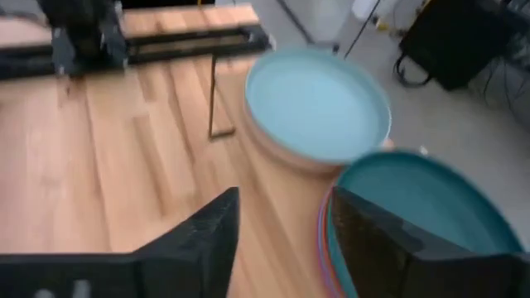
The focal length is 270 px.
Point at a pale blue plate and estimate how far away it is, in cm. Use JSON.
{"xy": [317, 103], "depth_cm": 36.6}
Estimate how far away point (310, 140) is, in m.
0.325
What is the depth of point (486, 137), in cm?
202.4
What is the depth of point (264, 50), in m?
0.646
